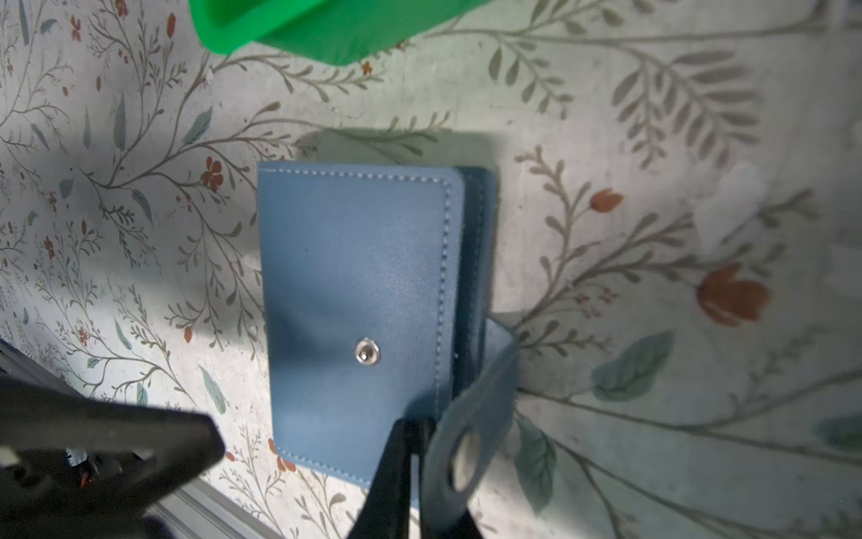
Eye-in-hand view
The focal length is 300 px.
Is the card holder near column 355, row 280 on the gripper's right or left side? Format: JSON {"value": "left"}
How far ahead of the fingertips, along the approach axis, is the card holder near column 355, row 280 in cm? Format: JSON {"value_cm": 1.7}
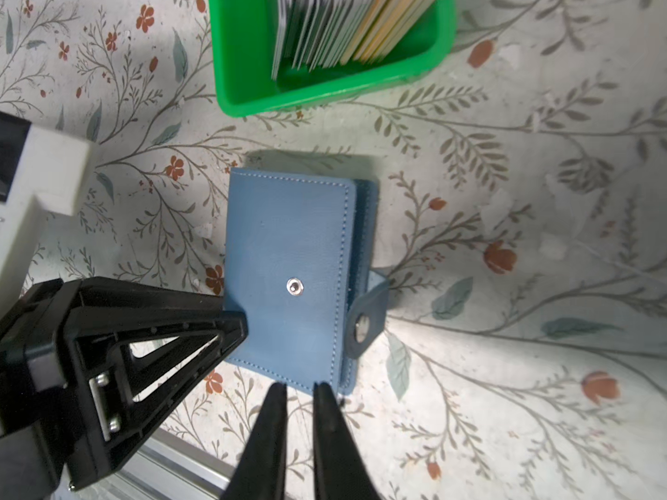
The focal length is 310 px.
Is the credit cards near column 329, row 11 on the gripper's right or left side? Format: JSON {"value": "right"}
How far ahead of the fingertips, along the approach axis, is the credit cards near column 329, row 11 in cm? Format: JSON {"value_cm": 7.2}
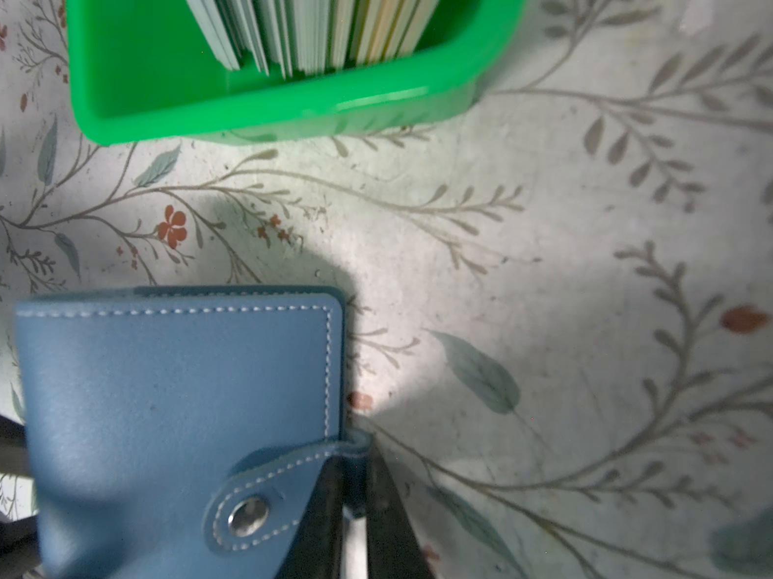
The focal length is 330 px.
Is the green tray near column 259, row 116 on the gripper's right or left side? Format: JSON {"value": "left"}
How far ahead of the fingertips, along the approach axis, is the credit cards near column 309, row 31 in cm? Format: JSON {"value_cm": 2.6}
